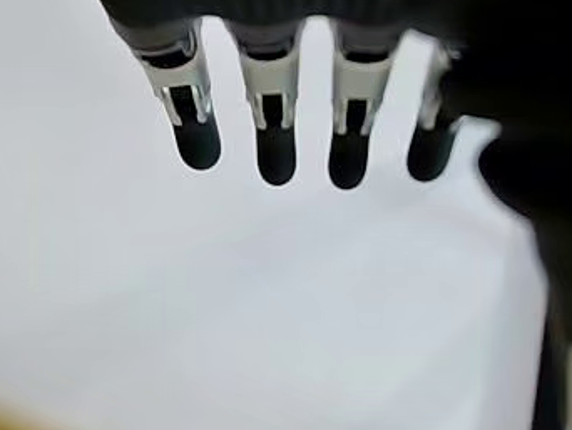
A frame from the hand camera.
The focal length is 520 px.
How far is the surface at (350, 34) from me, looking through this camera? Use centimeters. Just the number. 10
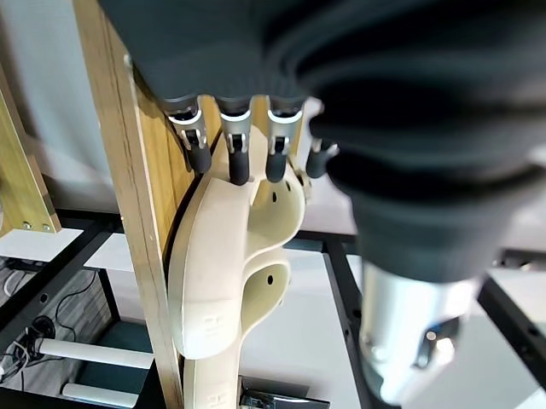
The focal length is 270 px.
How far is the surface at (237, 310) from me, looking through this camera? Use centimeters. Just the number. 15
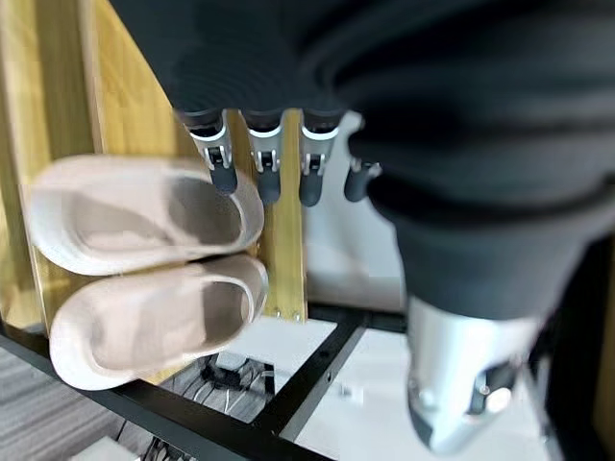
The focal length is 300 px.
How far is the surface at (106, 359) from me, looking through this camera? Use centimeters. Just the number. 24
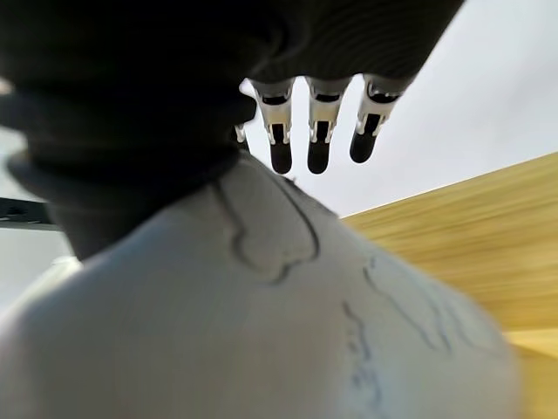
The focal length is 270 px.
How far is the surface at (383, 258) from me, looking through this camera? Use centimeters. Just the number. 10
